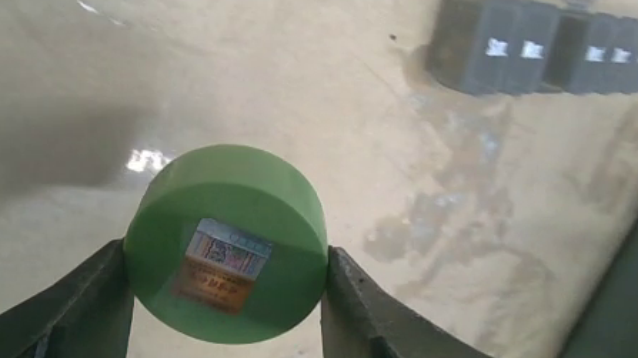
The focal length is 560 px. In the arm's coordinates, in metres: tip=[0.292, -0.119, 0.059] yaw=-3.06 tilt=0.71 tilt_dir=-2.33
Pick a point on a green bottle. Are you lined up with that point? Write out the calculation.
Green bottle: at (224, 240)
Going straight down, the gripper lands at: (226, 257)
Offset right in the image ≈ -0.009 m
Offset up in the image ≈ 0.016 m
Image right, in the arm's axes = (cos(yaw), sin(yaw)) = (cos(-3.06), sin(-3.06)) = (-0.997, -0.082)
Image up, in the arm's axes = (-sin(yaw), cos(yaw)) = (0.082, -0.997)
Move = offset right × image right + offset up × image up = -0.009 × (-0.997, -0.082) + 0.016 × (0.082, -0.997) = (0.010, -0.015) m
Target = tip + move = (0.292, -0.119) + (0.010, -0.015) = (0.302, -0.134) m
Distance to move = √(0.010² + (-0.015)²) = 0.018 m
Lined up (within 0.02 m)? 0.018 < 0.02, so yes
